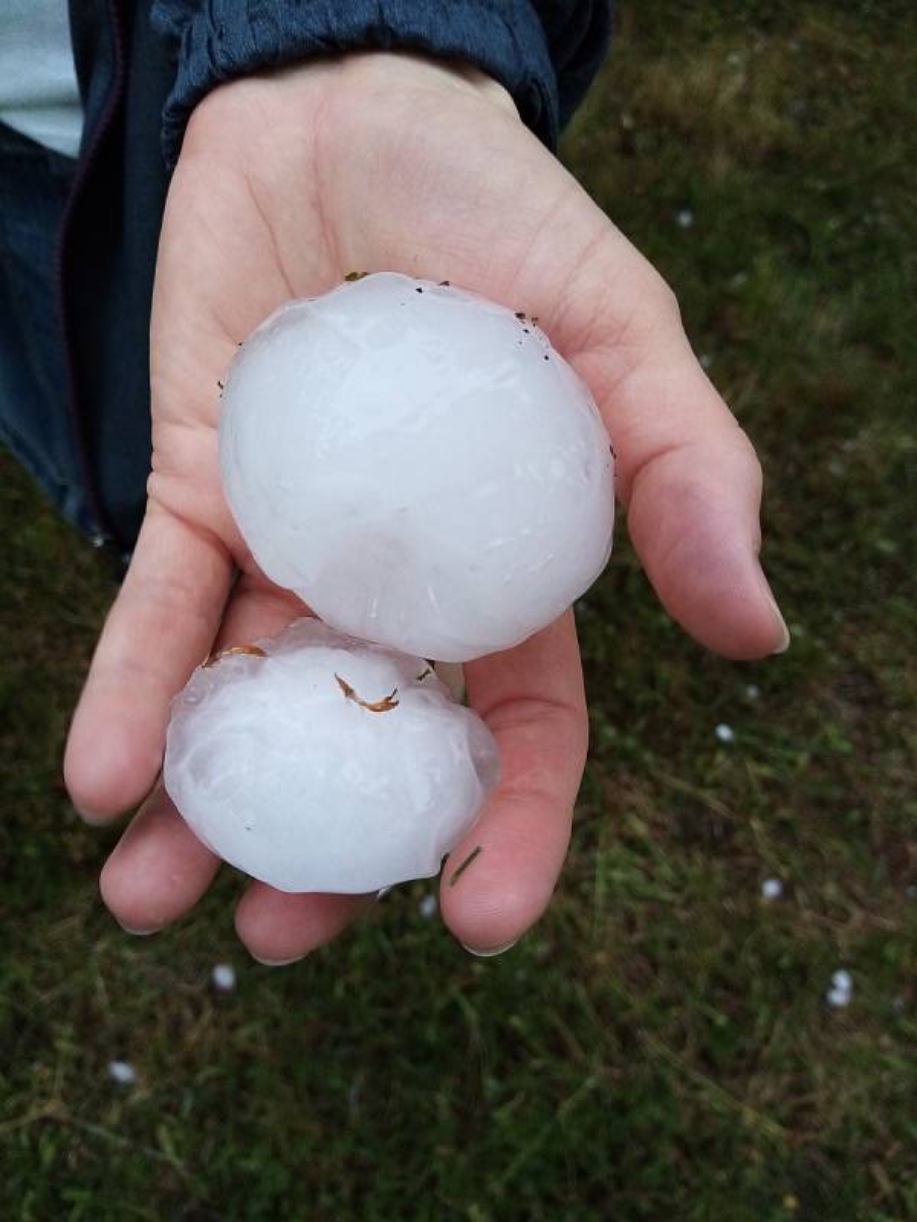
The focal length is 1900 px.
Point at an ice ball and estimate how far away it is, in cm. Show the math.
Position in the image: (416, 465)
Edge pixels: (245, 342), (587, 587)
Span in the image = √((587 - 245)² + (587 - 342)²) = 421 px
Actual span ≈ 6.5 cm
Distance = focal length · actual span / span in the image = 1900 · 6.5 / 421 = 29.3 cm
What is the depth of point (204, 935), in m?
0.424
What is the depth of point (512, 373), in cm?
29.5
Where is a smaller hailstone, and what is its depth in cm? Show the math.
Position in the image: (326, 762)
Edge pixels: (167, 735), (491, 787)
Span in the image = √((491 - 167)² + (787 - 735)²) = 328 px
Actual span ≈ 5.2 cm
Distance = focal length · actual span / span in the image = 1900 · 5.2 / 328 = 30.1 cm
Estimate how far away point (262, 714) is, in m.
0.305
